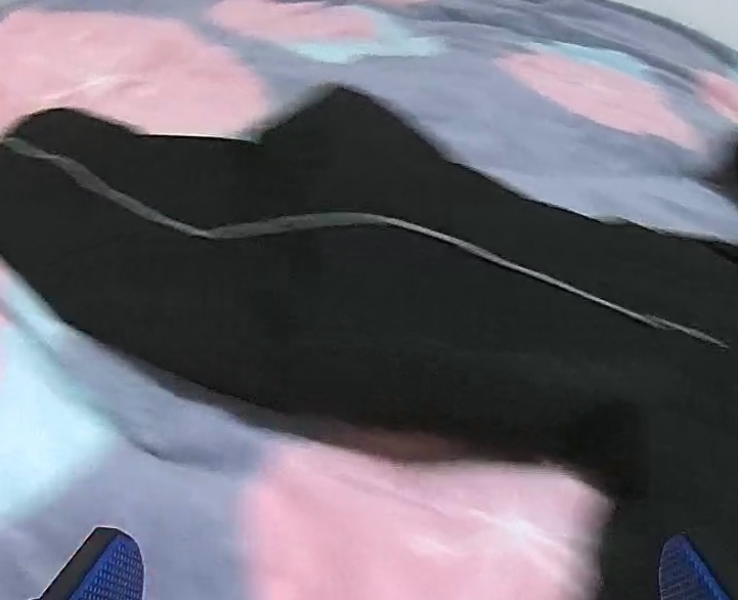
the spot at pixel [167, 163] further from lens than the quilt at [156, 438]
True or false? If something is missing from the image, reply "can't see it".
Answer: true
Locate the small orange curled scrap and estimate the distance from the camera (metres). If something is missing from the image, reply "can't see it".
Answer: can't see it
